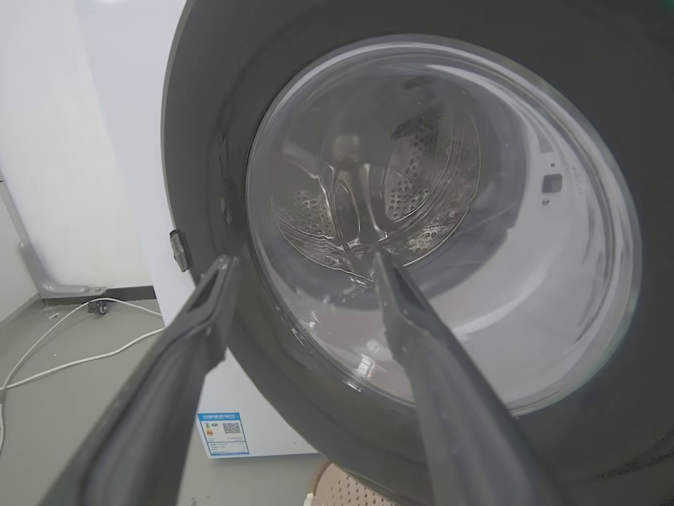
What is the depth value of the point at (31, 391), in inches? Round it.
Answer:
Roughly 31in from the viewpoint.
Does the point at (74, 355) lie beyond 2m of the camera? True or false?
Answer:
false
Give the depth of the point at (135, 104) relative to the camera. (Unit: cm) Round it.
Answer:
Depth: 34cm.
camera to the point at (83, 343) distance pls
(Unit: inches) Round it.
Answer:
The point at (83, 343) sits about 37in away.
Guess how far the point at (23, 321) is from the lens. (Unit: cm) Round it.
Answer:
Approximately 101cm.
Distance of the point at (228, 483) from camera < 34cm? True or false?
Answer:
false
